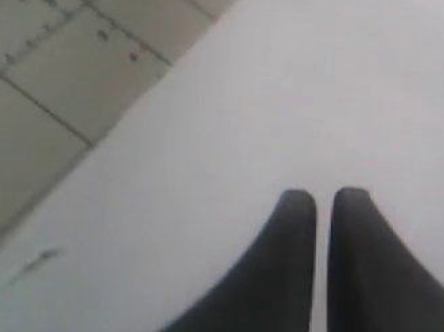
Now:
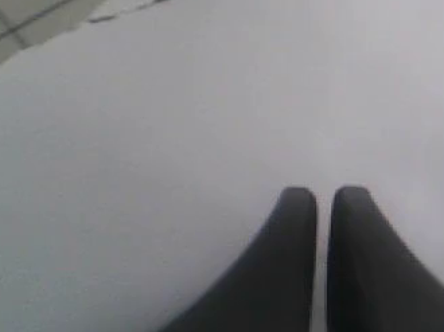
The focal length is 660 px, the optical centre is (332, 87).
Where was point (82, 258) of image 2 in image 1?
out of view
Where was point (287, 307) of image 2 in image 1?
on the gripper
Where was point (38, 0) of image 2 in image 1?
out of view
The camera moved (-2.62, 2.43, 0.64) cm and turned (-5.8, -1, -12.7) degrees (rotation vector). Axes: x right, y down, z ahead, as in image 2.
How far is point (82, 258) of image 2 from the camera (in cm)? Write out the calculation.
Match in image 1: out of view, so can't triangulate
Depth by eye ~ 11.6 cm
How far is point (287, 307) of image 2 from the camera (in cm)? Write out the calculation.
Match in image 1: it moves with the camera, so can't triangulate
Depth by eye ~ 7.6 cm
